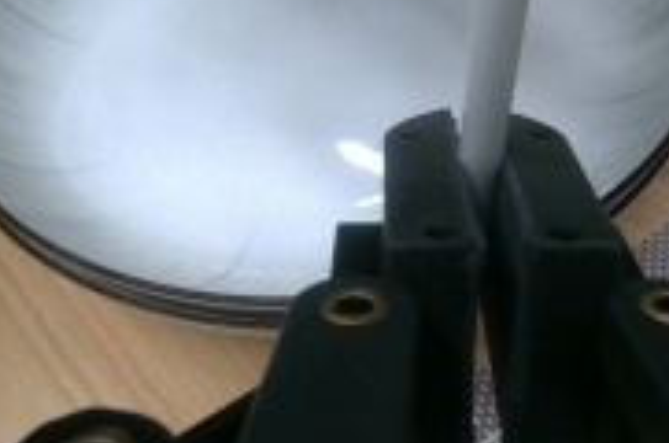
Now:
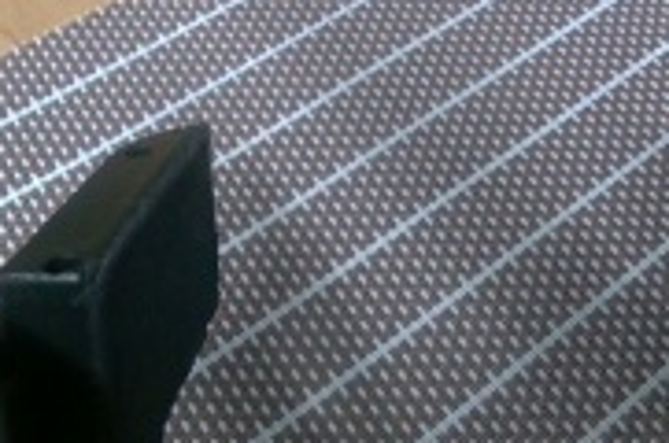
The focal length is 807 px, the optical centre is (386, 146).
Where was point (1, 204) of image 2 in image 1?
out of view
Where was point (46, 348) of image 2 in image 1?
on the gripper
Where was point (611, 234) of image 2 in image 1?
out of view
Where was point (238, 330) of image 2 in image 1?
out of view
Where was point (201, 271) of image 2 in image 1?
on the gripper
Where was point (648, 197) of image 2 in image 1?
out of view
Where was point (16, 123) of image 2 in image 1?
out of view
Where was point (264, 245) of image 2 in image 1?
out of view
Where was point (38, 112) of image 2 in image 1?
out of view
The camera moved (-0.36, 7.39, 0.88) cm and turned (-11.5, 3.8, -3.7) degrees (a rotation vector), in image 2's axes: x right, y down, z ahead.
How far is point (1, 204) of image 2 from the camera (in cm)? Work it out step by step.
In image 1: out of view, so can't triangulate
Estimated depth ≈ 11.9 cm
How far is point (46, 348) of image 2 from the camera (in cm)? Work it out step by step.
In image 1: it moves with the camera, so can't triangulate
Estimated depth ≈ 6.4 cm
